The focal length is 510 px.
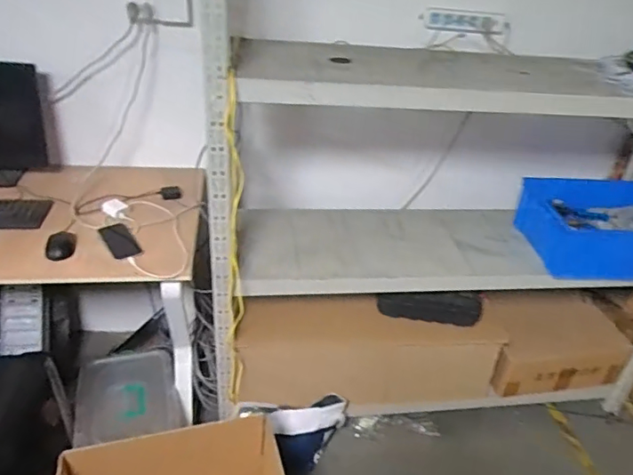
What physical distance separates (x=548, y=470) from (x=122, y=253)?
1463mm

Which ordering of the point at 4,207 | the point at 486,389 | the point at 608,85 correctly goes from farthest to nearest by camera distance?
the point at 486,389 → the point at 4,207 → the point at 608,85

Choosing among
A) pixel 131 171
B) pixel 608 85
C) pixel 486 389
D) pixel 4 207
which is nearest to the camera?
pixel 608 85

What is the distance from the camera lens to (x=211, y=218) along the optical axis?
1258mm

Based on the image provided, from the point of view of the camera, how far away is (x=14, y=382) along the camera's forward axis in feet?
3.72

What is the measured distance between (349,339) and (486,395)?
0.56 meters

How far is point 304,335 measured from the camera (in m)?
1.59

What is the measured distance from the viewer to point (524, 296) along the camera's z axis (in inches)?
65.21

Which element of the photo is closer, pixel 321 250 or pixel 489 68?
pixel 489 68

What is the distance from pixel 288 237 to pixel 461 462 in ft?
3.10

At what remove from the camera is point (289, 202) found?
6.248ft

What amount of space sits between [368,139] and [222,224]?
786 mm

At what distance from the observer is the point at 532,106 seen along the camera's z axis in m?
1.35

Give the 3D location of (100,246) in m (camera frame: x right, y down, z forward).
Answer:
(-0.563, 0.025, 1.365)

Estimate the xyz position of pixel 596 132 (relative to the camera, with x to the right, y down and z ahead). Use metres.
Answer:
(1.034, -0.389, 1.846)

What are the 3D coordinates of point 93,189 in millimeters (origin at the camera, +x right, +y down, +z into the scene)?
(-671, -146, 1576)

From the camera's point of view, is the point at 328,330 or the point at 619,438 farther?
the point at 619,438

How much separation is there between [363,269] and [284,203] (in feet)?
1.65

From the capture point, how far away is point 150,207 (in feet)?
5.05

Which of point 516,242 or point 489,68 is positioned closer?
point 489,68

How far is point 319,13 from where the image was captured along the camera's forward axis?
1.52 m

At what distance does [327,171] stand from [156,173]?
600 millimetres

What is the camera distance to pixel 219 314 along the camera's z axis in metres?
1.43
